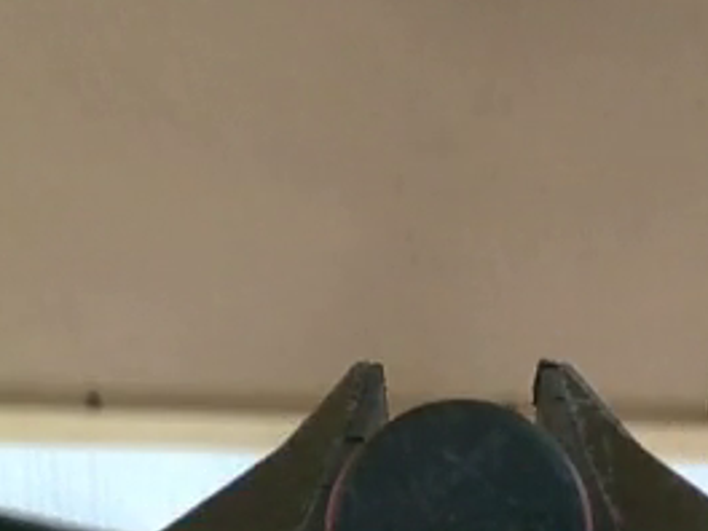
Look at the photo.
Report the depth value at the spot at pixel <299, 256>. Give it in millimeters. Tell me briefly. Somewhere near 295 mm.
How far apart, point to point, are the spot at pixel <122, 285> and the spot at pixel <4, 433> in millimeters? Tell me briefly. Straight line: 85 mm.
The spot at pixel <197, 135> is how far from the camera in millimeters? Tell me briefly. Looks like 276 mm.
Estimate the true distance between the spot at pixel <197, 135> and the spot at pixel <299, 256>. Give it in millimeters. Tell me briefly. About 44 mm, straight-line.
